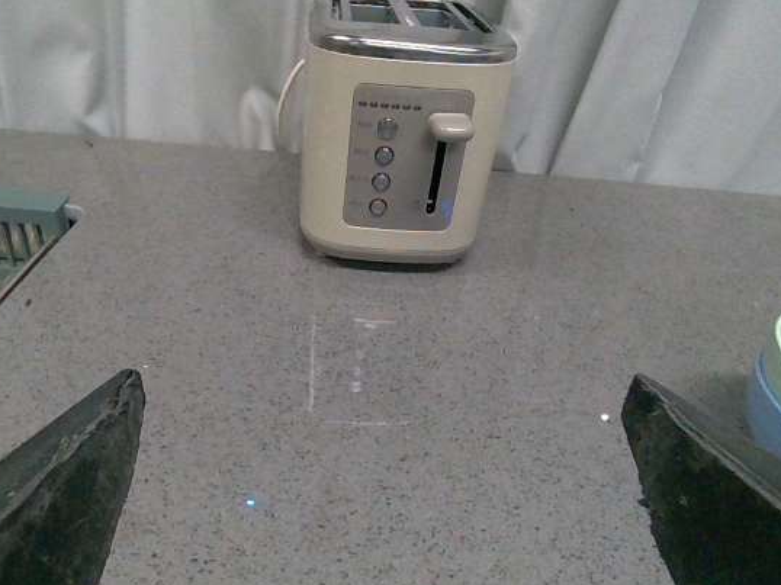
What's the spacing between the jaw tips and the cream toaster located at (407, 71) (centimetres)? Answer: Around 34 cm
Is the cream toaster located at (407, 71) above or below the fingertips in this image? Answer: Above
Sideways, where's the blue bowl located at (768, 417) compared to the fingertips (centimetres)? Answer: Right 24 cm
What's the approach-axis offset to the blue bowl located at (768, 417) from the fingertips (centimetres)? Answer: Around 16 cm
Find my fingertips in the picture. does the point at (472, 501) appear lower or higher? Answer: Lower
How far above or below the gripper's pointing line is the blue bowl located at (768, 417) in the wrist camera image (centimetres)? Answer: Down 16 cm
